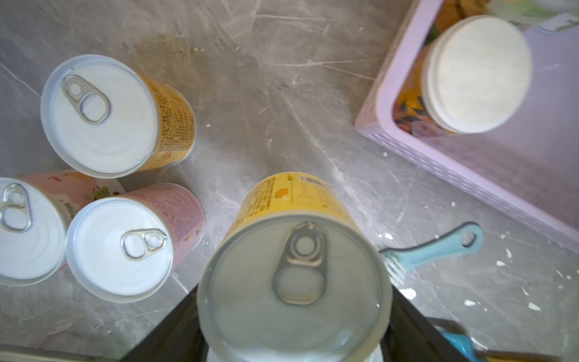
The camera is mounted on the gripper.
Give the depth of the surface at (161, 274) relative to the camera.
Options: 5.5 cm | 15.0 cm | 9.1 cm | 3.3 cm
15.0 cm
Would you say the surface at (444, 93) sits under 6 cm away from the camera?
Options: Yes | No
No
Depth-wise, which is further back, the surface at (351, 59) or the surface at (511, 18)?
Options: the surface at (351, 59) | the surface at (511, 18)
the surface at (351, 59)
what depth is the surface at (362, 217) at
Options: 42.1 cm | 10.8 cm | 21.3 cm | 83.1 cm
21.3 cm
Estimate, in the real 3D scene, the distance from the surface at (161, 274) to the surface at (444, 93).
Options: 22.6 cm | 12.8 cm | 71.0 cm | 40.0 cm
22.6 cm
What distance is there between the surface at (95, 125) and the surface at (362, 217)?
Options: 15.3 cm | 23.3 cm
23.3 cm
